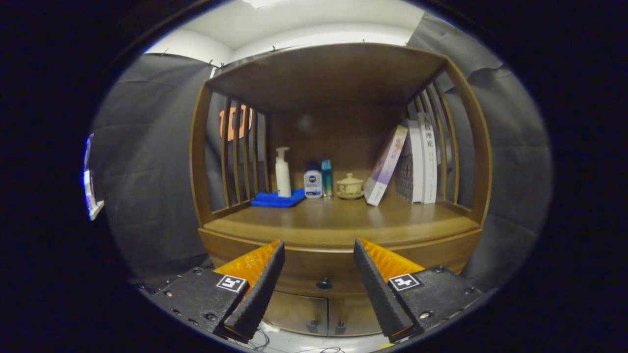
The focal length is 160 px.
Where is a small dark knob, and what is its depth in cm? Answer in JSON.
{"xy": [324, 283], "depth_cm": 19.1}
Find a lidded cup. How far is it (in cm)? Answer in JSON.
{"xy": [350, 186], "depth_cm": 45.4}
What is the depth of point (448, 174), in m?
0.28
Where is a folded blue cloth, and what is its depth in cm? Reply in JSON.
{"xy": [277, 199], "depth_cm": 43.5}
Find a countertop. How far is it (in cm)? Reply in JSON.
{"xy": [338, 215], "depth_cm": 32.7}
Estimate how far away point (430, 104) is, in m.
0.31
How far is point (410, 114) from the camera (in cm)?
41.9
